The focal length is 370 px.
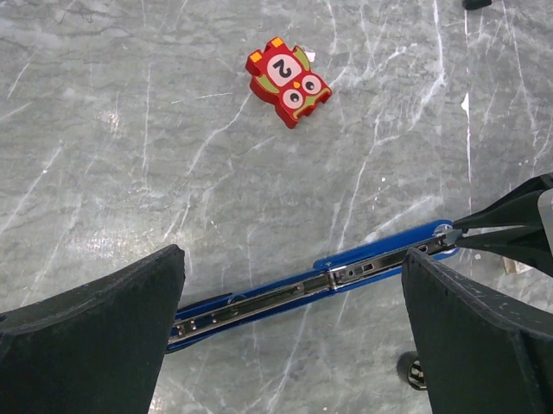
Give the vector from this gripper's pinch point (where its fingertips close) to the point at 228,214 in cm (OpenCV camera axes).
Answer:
(-4.6, -1.2, 16.6)

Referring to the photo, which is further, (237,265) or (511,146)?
(511,146)

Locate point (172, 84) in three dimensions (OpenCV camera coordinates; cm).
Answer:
(-8.7, -10.3, 32.1)

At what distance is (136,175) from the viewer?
0.999 ft

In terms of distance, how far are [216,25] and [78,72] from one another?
0.396 feet

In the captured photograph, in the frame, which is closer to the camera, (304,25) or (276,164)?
(276,164)

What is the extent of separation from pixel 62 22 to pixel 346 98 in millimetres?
245

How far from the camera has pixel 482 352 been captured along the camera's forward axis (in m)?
0.077

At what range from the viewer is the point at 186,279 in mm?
301

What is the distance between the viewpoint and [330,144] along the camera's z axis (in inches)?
13.57

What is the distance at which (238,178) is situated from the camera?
1.055 feet

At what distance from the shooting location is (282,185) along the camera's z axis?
329 millimetres

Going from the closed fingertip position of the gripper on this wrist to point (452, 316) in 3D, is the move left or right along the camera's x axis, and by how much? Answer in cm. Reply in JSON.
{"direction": "right", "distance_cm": 3.9}

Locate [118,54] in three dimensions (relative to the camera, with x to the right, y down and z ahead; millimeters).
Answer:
(-128, -125, 315)

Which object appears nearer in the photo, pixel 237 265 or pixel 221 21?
pixel 237 265

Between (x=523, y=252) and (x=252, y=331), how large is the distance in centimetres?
21.3

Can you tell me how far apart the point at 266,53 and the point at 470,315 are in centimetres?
29.2

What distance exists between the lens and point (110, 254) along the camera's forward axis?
0.293 m

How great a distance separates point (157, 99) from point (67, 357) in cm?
27.1

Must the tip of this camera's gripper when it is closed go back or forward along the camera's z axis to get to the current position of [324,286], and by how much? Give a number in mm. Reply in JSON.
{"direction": "forward", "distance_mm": 148}

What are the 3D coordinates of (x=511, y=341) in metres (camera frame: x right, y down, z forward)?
(0.044, 0.025, 0.066)

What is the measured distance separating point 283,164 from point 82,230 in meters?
0.167

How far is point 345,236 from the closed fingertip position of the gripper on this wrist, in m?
0.194

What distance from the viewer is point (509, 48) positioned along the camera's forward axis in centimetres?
41.2

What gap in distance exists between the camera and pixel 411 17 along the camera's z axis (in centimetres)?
38.6

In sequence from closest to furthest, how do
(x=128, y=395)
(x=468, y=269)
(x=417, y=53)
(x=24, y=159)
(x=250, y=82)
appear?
(x=128, y=395) → (x=24, y=159) → (x=250, y=82) → (x=468, y=269) → (x=417, y=53)

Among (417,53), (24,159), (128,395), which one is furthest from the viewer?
(417,53)
